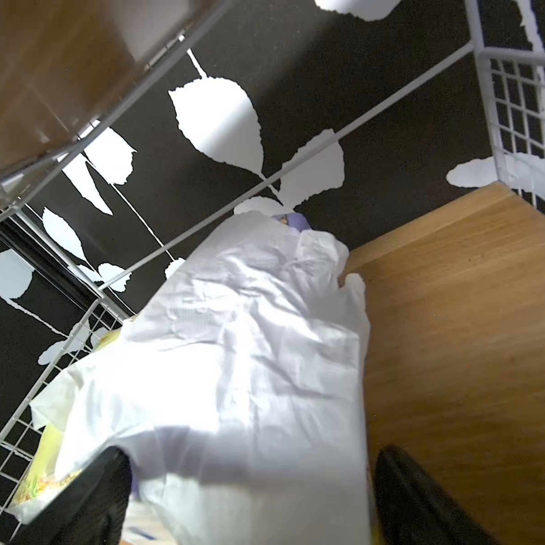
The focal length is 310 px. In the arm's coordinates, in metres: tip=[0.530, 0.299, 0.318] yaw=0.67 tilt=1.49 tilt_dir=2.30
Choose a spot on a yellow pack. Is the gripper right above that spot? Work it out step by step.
Yellow pack: at (42, 476)
Spot straight below the gripper: (250, 454)
Error right in the picture ~ -0.128 m
Error up in the picture ~ 0.029 m, ignoring height (the point only appears below the landing spot because of the viewpoint)
Picture right, in the arm's axes = (cos(yaw), sin(yaw)) = (cos(0.67), sin(0.67)) = (0.784, 0.621)
Picture up, in the arm's axes = (-sin(yaw), cos(yaw)) = (-0.621, 0.784)
Move = error right * picture right + error up * picture up = -0.128 * (0.784, 0.621) + 0.029 * (-0.621, 0.784) = (-0.118, -0.057) m
New position = tip + move = (0.530, 0.299) + (-0.118, -0.057) = (0.412, 0.242) m
Length of the move = sqrt((-0.118)**2 + (-0.057)**2) = 0.131 m
Lined up (within 0.02 m)? 0.131 >= 0.02, so no
